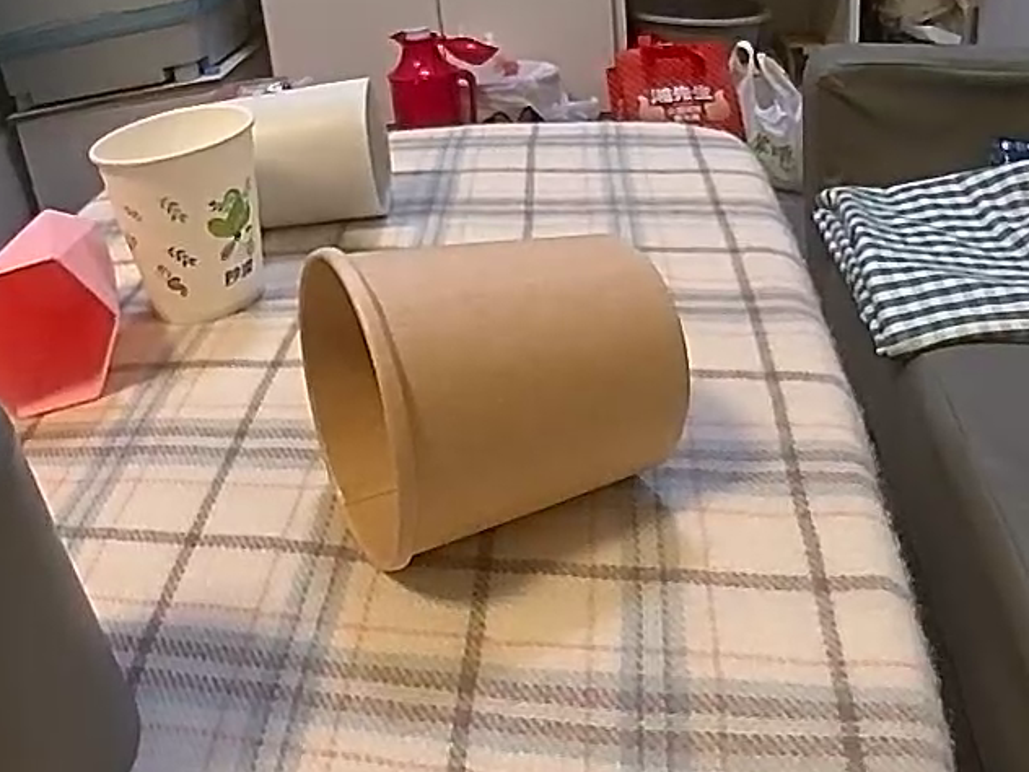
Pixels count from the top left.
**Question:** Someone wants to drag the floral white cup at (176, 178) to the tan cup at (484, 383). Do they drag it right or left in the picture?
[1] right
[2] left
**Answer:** 1

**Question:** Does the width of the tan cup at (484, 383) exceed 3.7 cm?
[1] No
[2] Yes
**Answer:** 2

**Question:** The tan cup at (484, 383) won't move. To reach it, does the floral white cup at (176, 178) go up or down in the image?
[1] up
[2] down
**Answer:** 2

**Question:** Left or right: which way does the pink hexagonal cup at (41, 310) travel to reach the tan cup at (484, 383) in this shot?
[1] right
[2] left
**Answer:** 1

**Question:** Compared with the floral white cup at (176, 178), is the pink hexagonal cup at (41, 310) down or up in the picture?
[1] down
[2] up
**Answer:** 1

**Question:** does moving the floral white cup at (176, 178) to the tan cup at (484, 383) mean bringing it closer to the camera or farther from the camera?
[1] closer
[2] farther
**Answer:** 1

